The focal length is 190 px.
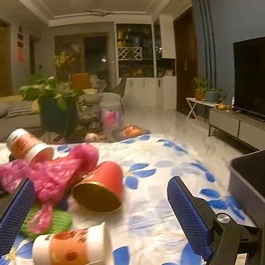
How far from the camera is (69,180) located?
293 millimetres

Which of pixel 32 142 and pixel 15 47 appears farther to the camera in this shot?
pixel 15 47

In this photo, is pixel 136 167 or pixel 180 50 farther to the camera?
pixel 180 50

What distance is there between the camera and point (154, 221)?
0.246m

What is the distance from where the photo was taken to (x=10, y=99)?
2210 millimetres

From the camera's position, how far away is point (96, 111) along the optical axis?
2.173 meters

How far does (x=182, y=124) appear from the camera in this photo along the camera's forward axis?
10.317 ft

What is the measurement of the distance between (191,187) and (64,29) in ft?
17.935

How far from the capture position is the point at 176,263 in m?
0.178

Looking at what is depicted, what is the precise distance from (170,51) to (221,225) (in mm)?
4811

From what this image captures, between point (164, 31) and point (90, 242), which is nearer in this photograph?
point (90, 242)

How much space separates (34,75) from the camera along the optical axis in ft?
2.277

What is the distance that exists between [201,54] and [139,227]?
11.553 ft

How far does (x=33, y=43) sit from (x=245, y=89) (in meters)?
5.042

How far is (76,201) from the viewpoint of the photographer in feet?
0.936

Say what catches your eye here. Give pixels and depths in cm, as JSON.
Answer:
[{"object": "orange-and-white cup", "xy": [75, 251], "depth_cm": 15.3}]

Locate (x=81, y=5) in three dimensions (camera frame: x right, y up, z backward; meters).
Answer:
(-1.089, 3.007, -3.591)

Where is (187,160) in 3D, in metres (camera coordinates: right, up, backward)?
(0.140, -0.068, -0.458)
